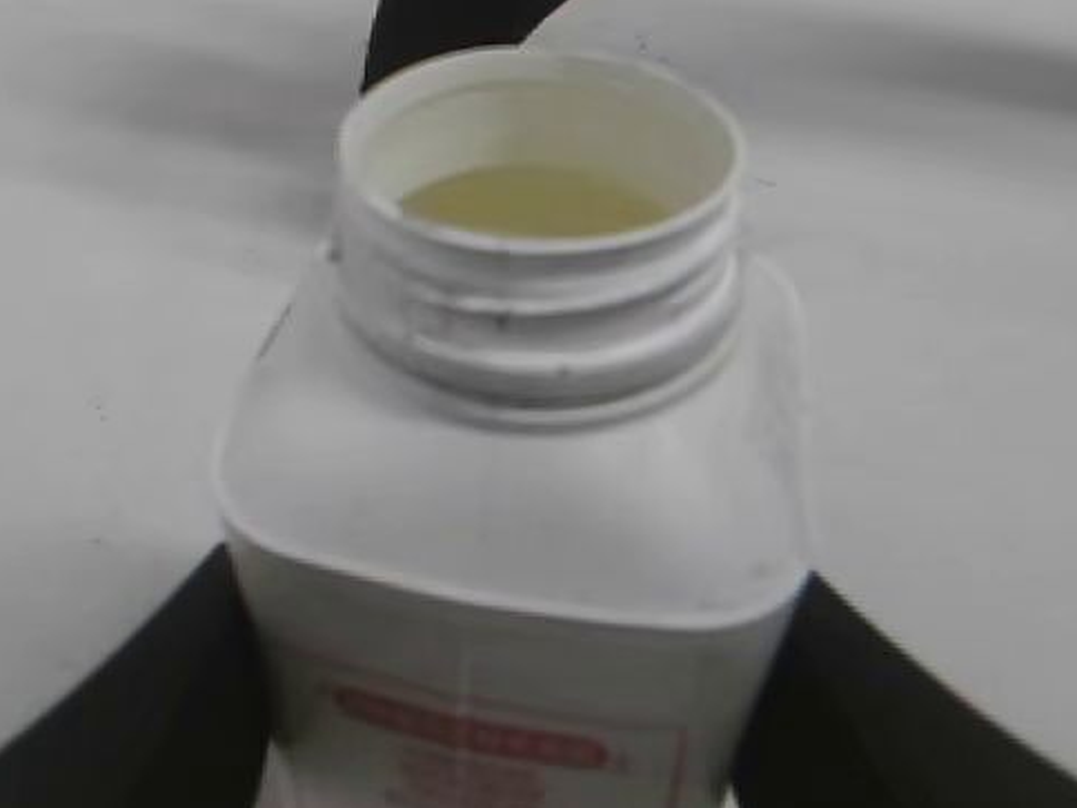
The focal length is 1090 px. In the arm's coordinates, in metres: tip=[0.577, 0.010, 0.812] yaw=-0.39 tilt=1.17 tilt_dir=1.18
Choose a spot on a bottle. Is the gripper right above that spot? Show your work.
Bottle: at (510, 493)
Going straight down, the gripper lands at: (499, 625)
Error right in the image: about -0.001 m
Error up in the image: about -0.006 m (measured parallel to the ground, though from here the point appears above the landing spot)
Image right, in the arm's axes = (cos(yaw), sin(yaw)) = (cos(-0.39), sin(-0.39)) = (0.925, -0.380)
Image up, in the arm's axes = (-sin(yaw), cos(yaw)) = (0.380, 0.925)
Move = error right * image right + error up * image up = -0.001 * (0.925, -0.380) + (-0.006) * (0.380, 0.925) = (-0.003, -0.005) m
Target = tip + move = (0.577, 0.010) + (-0.003, -0.005) = (0.574, 0.005) m
Distance to move = sqrt((-0.003)^2 + (-0.005)^2) = 0.006 m
Lined up (within 0.02 m)? 0.006 < 0.02, so yes
